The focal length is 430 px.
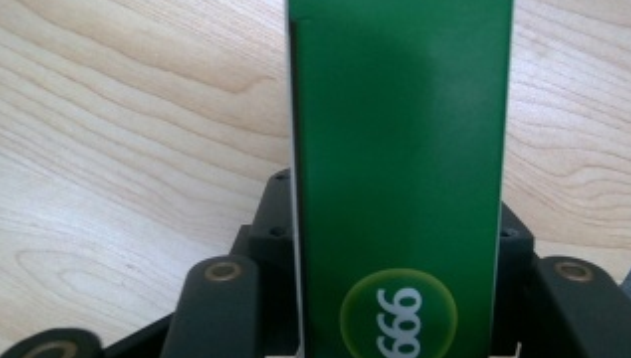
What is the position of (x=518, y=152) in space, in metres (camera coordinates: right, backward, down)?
(0.094, -0.194, -0.012)

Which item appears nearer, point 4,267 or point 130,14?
point 130,14

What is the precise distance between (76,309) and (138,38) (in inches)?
5.34

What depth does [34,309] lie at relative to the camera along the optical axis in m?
0.221

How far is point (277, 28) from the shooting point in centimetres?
18.8

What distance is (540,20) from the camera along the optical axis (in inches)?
7.17

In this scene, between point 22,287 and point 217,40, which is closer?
point 217,40

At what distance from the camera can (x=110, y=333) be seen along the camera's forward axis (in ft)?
0.729

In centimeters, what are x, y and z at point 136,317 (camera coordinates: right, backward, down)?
(-8.9, -22.0, 6.9)

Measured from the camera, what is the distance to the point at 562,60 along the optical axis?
0.607 feet

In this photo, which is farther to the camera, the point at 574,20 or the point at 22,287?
the point at 22,287

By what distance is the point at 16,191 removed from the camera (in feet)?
0.684

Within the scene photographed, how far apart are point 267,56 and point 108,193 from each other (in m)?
0.098

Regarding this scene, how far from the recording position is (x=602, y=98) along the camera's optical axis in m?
0.188

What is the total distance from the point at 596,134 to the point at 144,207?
212 mm

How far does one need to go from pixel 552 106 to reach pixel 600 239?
71 mm

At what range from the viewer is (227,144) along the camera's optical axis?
19.9 cm

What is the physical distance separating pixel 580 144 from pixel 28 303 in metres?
0.276

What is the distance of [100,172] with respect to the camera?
205mm

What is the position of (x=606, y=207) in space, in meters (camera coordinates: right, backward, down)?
(0.139, -0.198, 0.014)

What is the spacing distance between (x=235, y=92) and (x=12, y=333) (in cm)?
16.8
